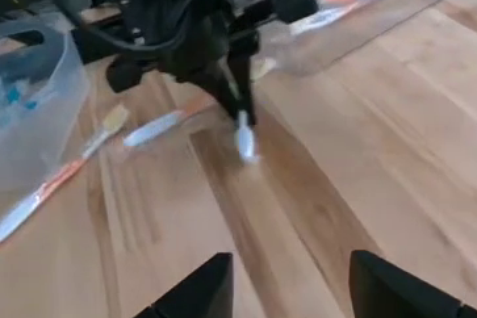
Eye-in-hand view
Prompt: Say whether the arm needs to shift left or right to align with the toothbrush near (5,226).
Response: left

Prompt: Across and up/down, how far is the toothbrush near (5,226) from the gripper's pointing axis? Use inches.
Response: 8.9 in to the left and 3.8 in down

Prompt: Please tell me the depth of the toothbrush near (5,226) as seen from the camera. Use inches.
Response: 14.1 in

